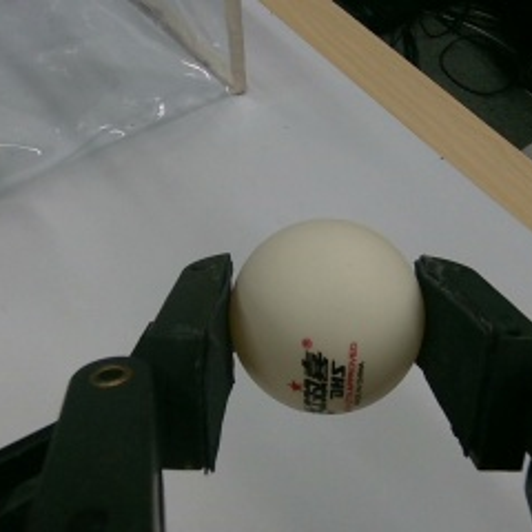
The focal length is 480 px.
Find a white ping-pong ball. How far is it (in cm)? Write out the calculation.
Pixel: (326, 300)
Opposite edges: (231, 316), (422, 316)
Size in pixels = 422 - 231 = 191 px
Physical size ~ 3.5 cm
Distance from the camera = focal length * physical size / size in pixels = 480 * 3.5 / 191 = 8.8 cm
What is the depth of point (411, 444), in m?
0.242
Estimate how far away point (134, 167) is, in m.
0.301
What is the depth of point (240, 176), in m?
0.313
